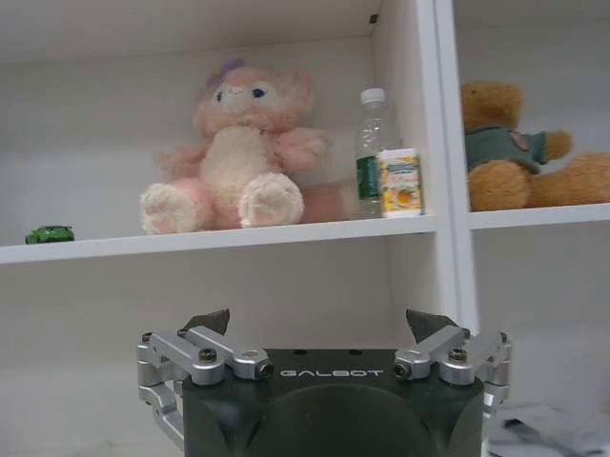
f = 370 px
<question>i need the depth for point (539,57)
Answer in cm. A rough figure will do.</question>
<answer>64 cm, roughly.</answer>
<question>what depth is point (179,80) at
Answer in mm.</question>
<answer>The camera is 637 mm from point (179,80).</answer>
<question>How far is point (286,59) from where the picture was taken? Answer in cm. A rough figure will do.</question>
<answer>Approximately 64 cm.</answer>
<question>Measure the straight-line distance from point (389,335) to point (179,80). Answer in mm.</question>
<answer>Approximately 563 mm.</answer>
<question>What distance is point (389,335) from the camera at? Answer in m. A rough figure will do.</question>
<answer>It's 0.63 m away.</answer>
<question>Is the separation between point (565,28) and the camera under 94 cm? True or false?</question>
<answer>True</answer>
